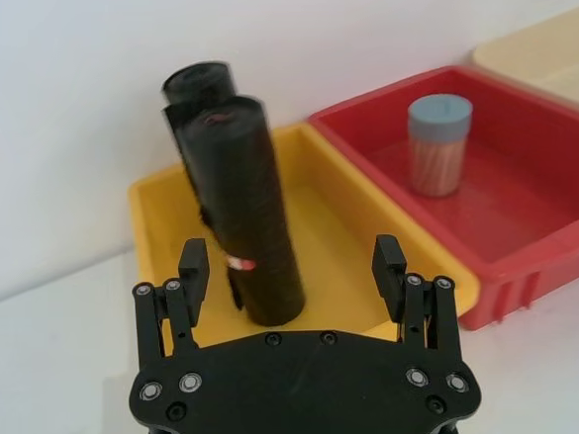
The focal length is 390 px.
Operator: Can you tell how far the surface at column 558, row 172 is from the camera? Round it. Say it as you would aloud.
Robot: Fourteen inches.
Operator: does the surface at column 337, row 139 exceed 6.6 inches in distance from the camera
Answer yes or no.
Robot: Yes.
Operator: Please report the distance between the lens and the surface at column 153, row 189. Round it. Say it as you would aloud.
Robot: Fourteen inches.
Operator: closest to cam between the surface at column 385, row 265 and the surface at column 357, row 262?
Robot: The surface at column 385, row 265.
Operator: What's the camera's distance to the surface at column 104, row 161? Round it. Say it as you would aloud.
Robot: Thirteen inches.
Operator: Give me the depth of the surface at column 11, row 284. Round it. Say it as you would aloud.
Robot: Fourteen inches.
